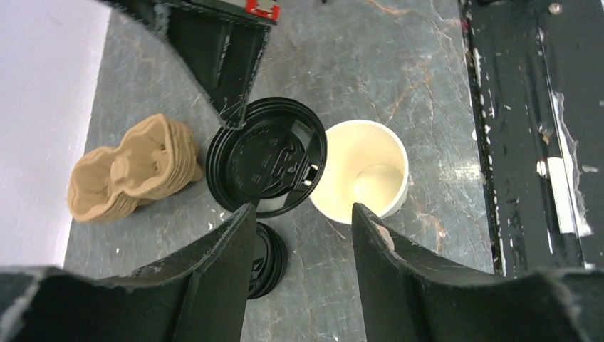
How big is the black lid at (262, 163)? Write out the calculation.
Actual size ≈ 9.3 cm
Edge pixels: (218, 201), (317, 117)
Size in pixels = sqrt((317 - 218)^2 + (201 - 117)^2) = 130 px
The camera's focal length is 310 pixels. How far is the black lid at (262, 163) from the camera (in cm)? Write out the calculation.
Distance = focal length * actual size / size in pixels = 310 * 9.3 / 130 = 22.2 cm
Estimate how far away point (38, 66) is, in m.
0.594
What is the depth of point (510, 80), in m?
0.319
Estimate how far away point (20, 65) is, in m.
0.570
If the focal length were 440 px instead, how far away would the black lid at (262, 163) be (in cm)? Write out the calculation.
Distance = focal length * actual size / size in pixels = 440 * 9.3 / 130 = 31.5 cm
